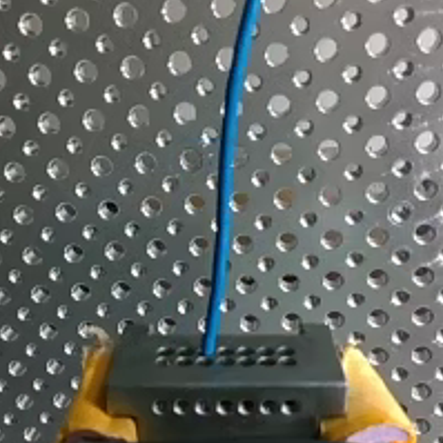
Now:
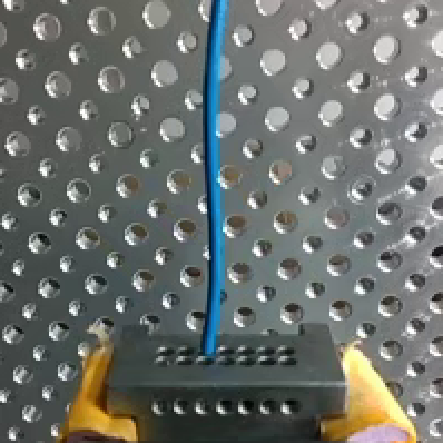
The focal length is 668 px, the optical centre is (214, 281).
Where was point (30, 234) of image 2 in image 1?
[107, 243]
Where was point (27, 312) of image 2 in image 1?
[100, 311]
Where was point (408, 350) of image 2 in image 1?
[437, 356]
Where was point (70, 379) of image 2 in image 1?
hidden
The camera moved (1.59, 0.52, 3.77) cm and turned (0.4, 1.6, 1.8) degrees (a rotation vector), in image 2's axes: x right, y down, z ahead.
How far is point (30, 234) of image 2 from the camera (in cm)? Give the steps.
In image 1: (107, 243)
Lens distortion: small
Without the rotation = (107, 243) rotated by (-0.4, -1.6, -1.8) degrees = (87, 251)
Shift in x = 87 - 30 = 57 px
Pixels from centre = 87 - 214 = -127 px
Depth = (focal length * move right - pixels from centre * move ahead) / shift = (668 * 1.59 - (-127) * 3.77) / 57 = (1062.12 - (-478.79)) / 57 = 1540.91 / 57 = 27.0 cm
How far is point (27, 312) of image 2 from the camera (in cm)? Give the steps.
In image 1: (100, 311)
Lens distortion: small
Without the rotation = (100, 311) rotated by (-0.4, -1.6, -1.8) degrees = (82, 320)
Shift in x = 82 - 27 = 55 px
Pixels from centre = 82 - 214 = -132 px
Depth = (focal length * move right - pixels from centre * move ahead) / shift = (668 * 1.59 - (-132) * 3.77) / 55 = (1062.12 - (-497.64)) / 55 = 1559.76 / 55 = 28.4 cm
